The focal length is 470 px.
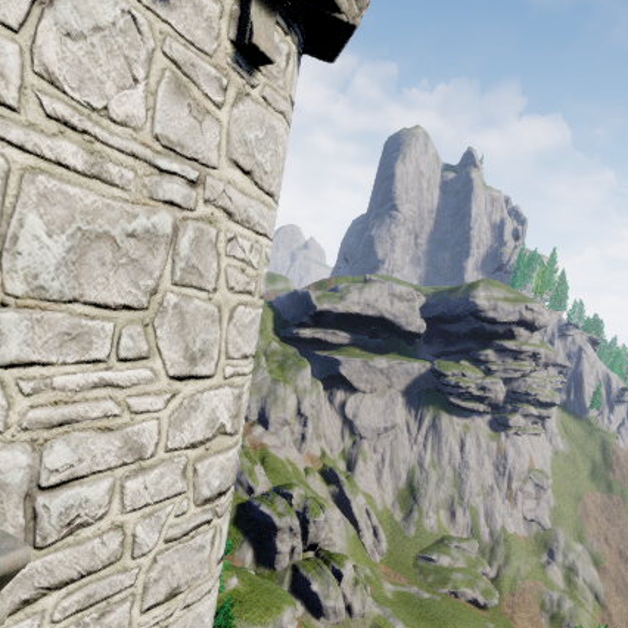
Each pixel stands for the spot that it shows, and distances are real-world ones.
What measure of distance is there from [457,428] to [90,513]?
79.7m

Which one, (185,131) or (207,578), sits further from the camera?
(207,578)

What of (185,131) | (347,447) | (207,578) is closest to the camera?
(185,131)

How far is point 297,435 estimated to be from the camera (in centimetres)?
6628

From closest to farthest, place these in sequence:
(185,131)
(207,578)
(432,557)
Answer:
(185,131), (207,578), (432,557)

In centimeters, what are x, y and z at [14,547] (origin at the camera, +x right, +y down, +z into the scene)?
(-156, 125, 270)

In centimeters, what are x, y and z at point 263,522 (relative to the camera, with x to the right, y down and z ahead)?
(-416, 1825, 4149)

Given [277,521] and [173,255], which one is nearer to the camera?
[173,255]

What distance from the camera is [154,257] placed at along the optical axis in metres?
3.83

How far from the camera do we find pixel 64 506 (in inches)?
138

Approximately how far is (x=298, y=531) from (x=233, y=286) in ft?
133

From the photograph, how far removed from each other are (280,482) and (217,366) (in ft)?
180

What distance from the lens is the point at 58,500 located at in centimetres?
345

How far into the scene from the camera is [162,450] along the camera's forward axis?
4188 millimetres

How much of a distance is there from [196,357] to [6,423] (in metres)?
1.53

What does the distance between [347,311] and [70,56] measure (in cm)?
7579

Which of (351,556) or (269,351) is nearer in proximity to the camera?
(351,556)

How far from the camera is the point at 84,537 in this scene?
367cm

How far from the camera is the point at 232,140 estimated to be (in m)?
4.35

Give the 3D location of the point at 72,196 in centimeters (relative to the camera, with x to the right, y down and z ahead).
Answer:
(-149, -73, 324)

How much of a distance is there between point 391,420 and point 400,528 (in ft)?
53.2

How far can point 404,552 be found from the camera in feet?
212

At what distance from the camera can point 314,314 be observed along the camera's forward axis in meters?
78.4
